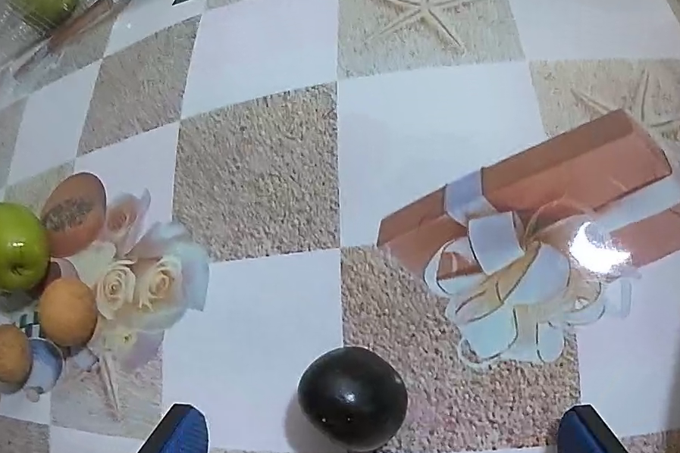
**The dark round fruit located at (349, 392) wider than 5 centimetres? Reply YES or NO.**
NO

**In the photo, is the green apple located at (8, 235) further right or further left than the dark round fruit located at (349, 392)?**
left

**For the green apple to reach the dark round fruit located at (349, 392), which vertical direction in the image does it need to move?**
down

